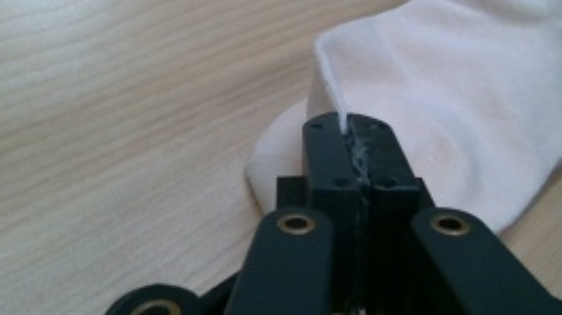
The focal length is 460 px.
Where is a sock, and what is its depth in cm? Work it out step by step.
Location: (497, 68)
Edges: (401, 7), (517, 214)
Span in pixels = sqrt((517 - 401)**2 + (214 - 7)**2) = 237 px
Actual span ~ 8.8 cm
Depth = focal length * actual span / span in pixels = 460 * 8.8 / 237 = 17.1 cm
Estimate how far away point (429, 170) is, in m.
0.140
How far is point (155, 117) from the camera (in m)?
0.159
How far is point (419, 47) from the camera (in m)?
0.171
